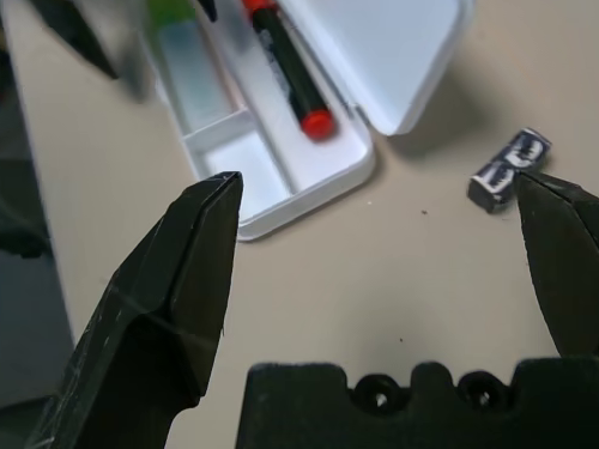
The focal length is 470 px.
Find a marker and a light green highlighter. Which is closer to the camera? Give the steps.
Marker: pixel (307, 102), depth ≈ 23.8 cm
Light green highlighter: pixel (198, 95), depth ≈ 26.2 cm
Depths: 23.8 < 26.2
Closer: marker
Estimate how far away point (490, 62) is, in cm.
25.6
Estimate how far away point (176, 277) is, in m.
0.081
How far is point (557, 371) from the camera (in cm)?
6.2
